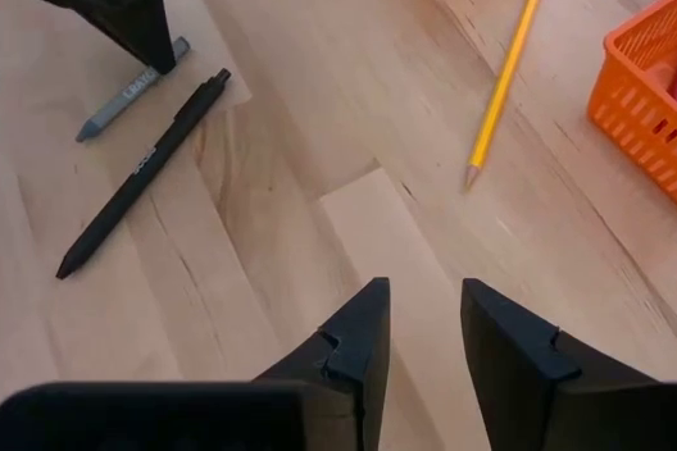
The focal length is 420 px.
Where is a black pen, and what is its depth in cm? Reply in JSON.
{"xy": [207, 94], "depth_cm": 24.6}
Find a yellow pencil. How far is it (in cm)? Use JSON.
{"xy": [500, 92], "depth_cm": 25.1}
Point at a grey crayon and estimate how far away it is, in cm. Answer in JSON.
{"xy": [139, 86], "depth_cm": 25.1}
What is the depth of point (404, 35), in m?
0.270
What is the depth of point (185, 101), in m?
0.250
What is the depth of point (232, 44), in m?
0.266
